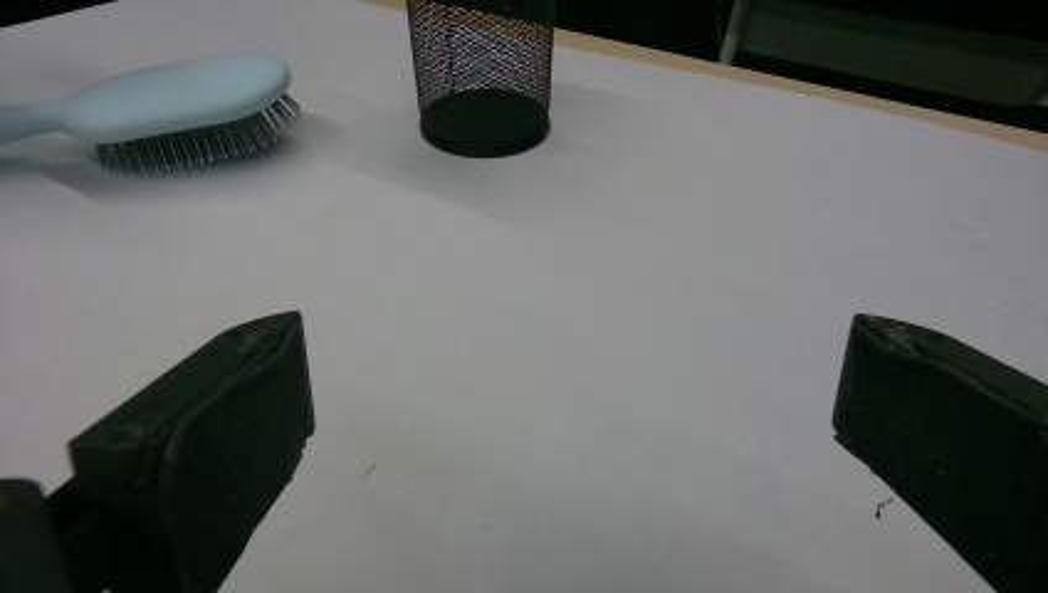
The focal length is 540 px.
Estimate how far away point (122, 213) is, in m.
0.27
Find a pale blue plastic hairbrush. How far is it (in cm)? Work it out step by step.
Pixel: (186, 114)
Opposite edges: (138, 69), (159, 171)
Span in pixels = sqrt((159 - 138)**2 + (171 - 69)**2) = 104 px
Physical span ~ 5.6 cm
Distance = focal length * physical span / span in pixels = 540 * 5.6 / 104 = 29.1 cm
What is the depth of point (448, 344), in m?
0.22
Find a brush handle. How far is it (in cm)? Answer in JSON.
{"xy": [28, 119], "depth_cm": 28.0}
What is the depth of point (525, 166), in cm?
31.4
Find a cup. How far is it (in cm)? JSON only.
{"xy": [483, 40], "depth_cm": 27.3}
